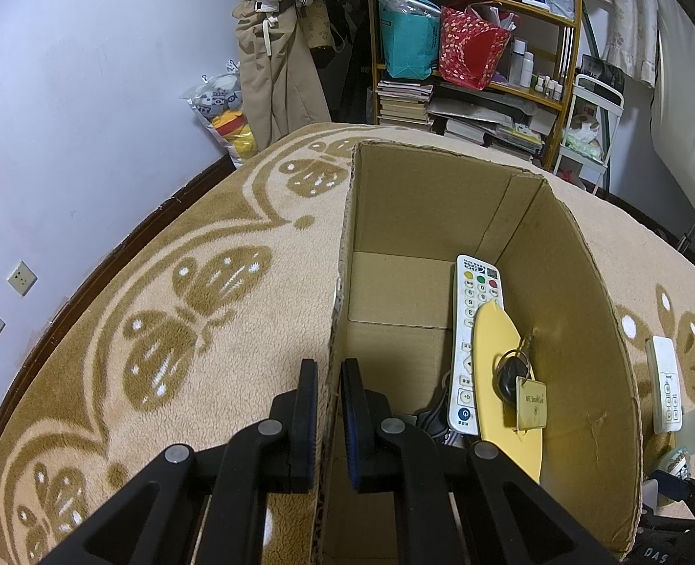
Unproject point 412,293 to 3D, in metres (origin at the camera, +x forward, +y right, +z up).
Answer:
(0.235, 0.051, -0.009)

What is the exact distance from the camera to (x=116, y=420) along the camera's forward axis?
7.08 inches

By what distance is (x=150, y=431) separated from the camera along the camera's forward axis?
17.7 centimetres

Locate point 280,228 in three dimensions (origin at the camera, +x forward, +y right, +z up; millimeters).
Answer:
(314, -72, 58)

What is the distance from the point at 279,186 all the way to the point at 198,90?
84.4 cm

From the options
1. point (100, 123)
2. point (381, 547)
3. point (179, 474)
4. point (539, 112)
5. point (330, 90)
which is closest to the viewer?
point (179, 474)

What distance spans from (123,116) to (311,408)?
1080 millimetres

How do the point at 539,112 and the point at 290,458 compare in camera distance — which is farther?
the point at 539,112

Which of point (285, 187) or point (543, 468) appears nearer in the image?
point (543, 468)

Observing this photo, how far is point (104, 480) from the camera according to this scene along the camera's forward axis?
0.143 m

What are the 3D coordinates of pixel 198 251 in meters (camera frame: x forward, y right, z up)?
(0.301, -0.161, 0.035)

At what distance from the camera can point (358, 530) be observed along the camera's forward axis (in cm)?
13.6

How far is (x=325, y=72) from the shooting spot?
0.911 m

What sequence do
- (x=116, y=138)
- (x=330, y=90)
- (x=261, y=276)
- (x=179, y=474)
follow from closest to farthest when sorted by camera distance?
(x=179, y=474) → (x=261, y=276) → (x=116, y=138) → (x=330, y=90)

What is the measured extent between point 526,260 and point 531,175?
0.064m

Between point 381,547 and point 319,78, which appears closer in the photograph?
point 381,547

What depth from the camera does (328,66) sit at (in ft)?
2.978

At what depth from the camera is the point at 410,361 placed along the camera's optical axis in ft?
0.666

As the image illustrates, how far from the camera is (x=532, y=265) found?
0.631 ft

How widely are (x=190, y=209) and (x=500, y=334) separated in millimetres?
378

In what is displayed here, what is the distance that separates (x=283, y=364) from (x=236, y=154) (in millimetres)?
1060

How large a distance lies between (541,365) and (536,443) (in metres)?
0.054

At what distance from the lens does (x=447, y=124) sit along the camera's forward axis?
0.932m
